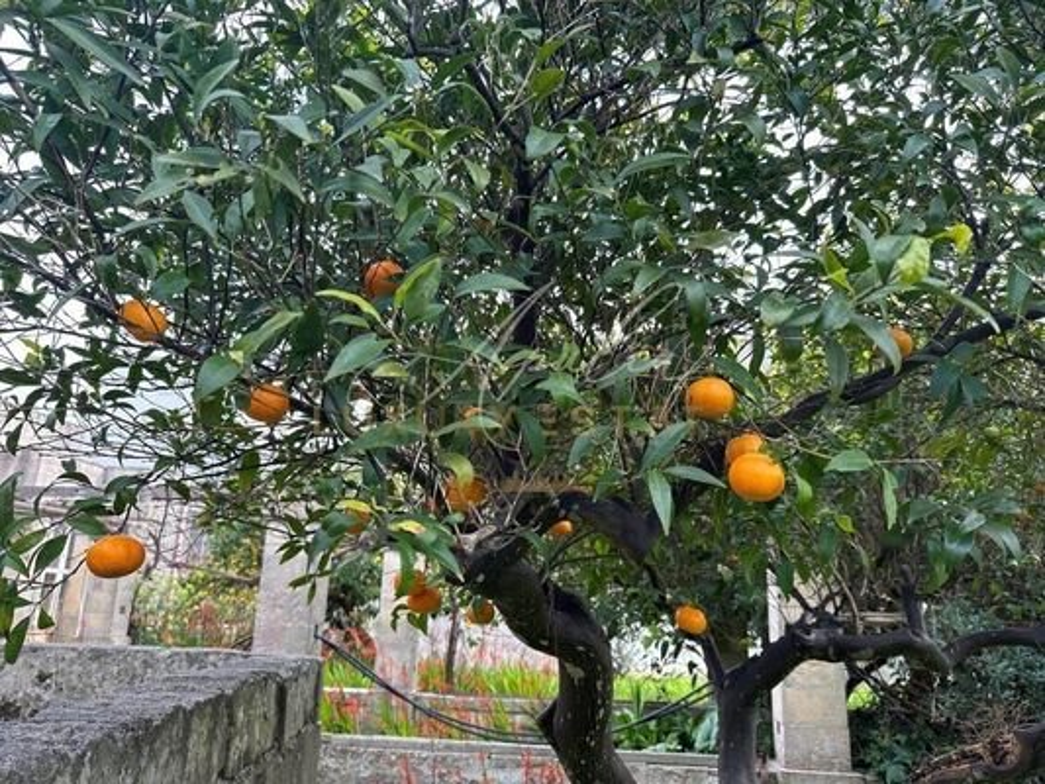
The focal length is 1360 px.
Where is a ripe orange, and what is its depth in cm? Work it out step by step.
Location: (116, 555)
Edge pixels: (87, 561), (144, 549)
Size in pixels = sqrt((144 - 87)**2 + (561 - 549)**2) = 58 px
Real size ~ 6.5 cm
Distance from the camera = focal length * real size / size in pixels = 1360 * 6.5 / 58 = 152.4 cm
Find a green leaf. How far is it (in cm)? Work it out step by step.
Location: (97, 48)
Edge pixels: (48, 20), (144, 83)
Size in pixels = sqrt((144 - 48)**2 + (83 - 20)**2) = 115 px
Real size ~ 11.0 cm
Distance from the camera = focal length * real size / size in pixels = 1360 * 11.0 / 115 = 130.1 cm
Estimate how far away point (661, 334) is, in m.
1.563
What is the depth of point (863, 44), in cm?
164.7
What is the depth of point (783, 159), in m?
1.697
